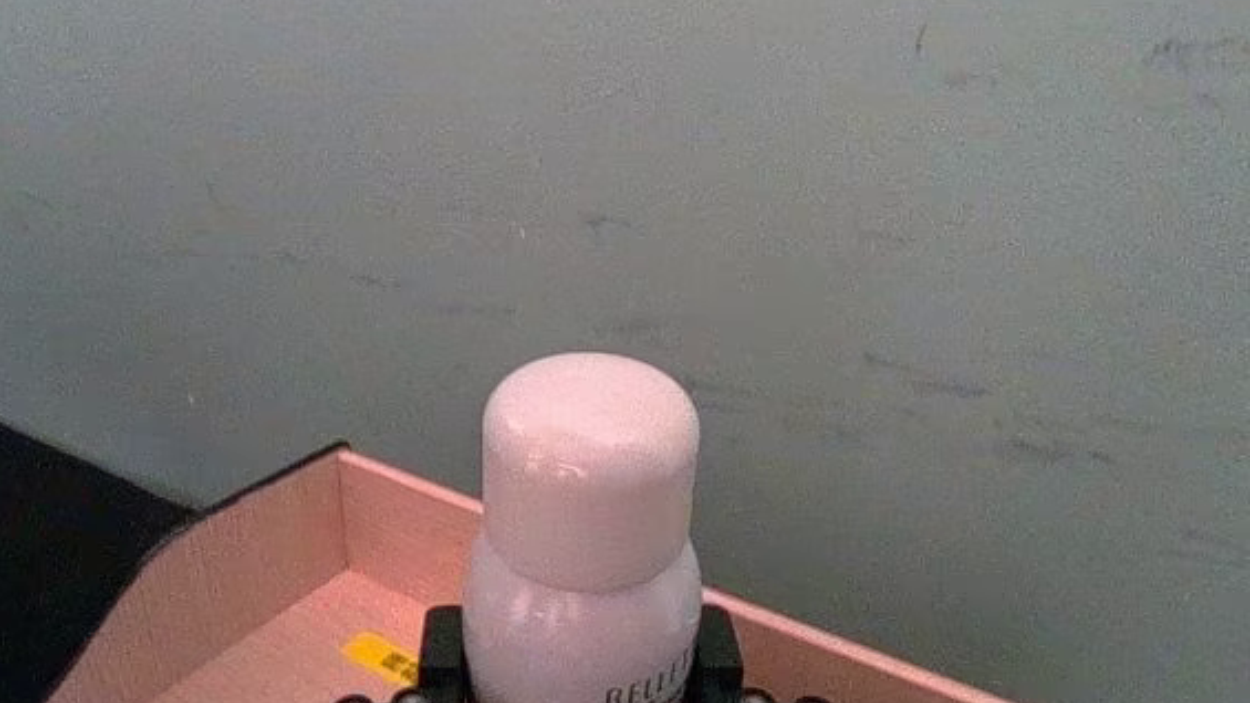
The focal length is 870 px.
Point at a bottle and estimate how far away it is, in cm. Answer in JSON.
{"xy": [582, 562], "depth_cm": 12.7}
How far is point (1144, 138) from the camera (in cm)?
23.5
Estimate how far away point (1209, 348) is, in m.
0.244
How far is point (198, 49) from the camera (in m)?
0.417
